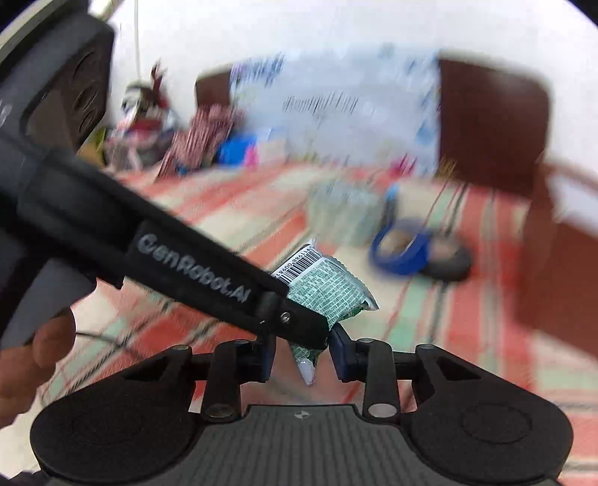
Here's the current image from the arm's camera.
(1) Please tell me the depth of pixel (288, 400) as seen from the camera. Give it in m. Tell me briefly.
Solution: In camera coordinates, pixel (288, 400) has a depth of 0.158 m.
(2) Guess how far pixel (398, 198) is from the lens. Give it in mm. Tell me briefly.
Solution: Along the camera's viewing axis, pixel (398, 198) is 377 mm out.
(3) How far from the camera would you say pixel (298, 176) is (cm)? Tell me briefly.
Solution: Relative to the camera, pixel (298, 176) sits at a depth of 48.8 cm.
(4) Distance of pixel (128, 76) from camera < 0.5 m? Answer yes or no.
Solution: No
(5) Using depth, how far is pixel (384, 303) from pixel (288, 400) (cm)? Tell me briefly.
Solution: The segment joining pixel (384, 303) and pixel (288, 400) has a length of 11.1 cm.
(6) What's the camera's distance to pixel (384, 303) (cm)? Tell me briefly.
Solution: In this image, the depth of pixel (384, 303) is roughly 22.0 cm.
